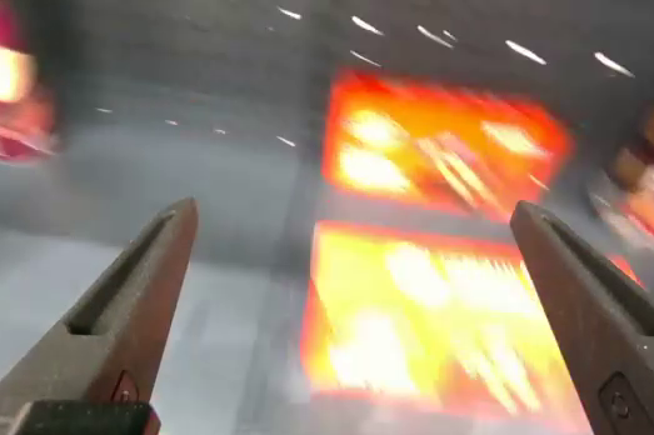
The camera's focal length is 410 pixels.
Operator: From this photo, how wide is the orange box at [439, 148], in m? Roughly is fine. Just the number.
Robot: 0.11
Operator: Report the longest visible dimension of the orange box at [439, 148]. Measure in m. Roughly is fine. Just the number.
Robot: 0.22
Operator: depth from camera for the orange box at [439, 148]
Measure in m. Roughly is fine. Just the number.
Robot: 0.36
